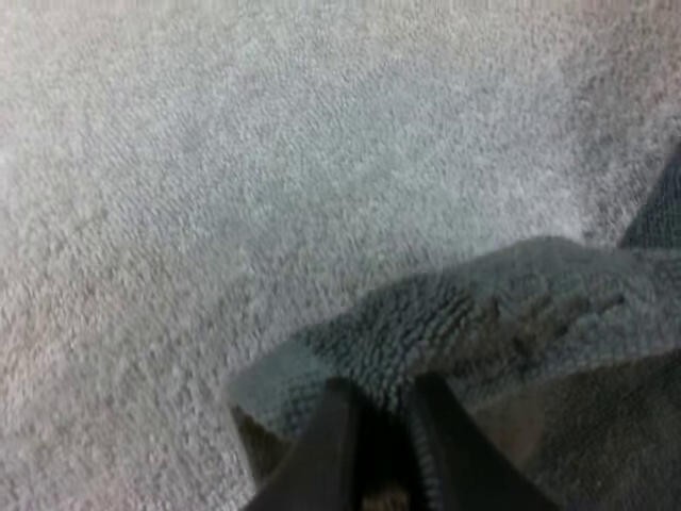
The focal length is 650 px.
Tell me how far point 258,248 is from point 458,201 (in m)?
0.064

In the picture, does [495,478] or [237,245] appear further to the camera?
[237,245]

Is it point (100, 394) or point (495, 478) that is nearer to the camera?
point (495, 478)

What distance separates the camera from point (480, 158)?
0.679ft

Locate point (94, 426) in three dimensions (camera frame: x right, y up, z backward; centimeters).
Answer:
(-7.3, -4.5, -18.3)

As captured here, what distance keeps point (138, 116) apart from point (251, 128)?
3.6cm

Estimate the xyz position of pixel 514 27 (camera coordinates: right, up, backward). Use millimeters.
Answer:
(53, 81, -220)

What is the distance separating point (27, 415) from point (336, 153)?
4.65 inches

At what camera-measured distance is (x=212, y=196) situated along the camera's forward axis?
20.1 cm

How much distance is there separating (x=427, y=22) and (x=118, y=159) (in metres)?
0.110

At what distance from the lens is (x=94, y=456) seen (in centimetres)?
18.1

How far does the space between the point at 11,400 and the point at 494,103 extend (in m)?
0.171

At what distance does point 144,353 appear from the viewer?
0.188 meters

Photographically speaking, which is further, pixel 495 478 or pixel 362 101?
pixel 362 101

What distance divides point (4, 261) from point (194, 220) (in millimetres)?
56

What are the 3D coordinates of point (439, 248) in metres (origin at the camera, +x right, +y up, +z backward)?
(0.026, 0.006, -0.199)

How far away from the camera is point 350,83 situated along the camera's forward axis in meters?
0.213

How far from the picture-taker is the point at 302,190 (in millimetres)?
203

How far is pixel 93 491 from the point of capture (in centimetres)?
17.8

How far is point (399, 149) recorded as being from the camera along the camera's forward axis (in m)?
0.207

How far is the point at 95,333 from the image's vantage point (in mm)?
189
